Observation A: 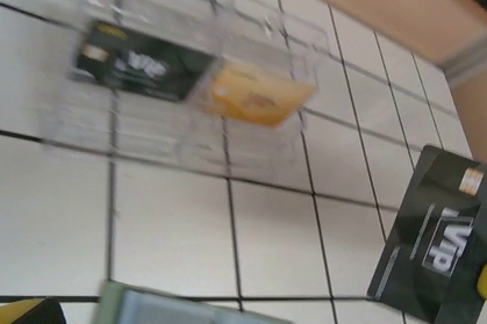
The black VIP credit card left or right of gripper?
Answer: Left
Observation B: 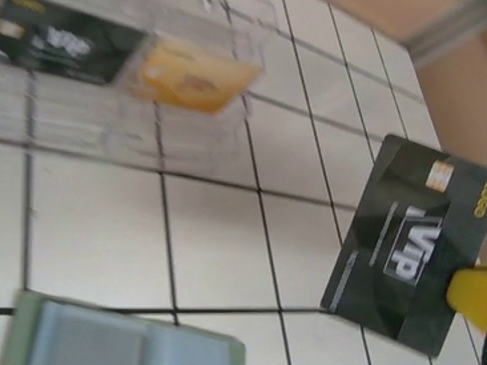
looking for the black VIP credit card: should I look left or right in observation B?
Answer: Left
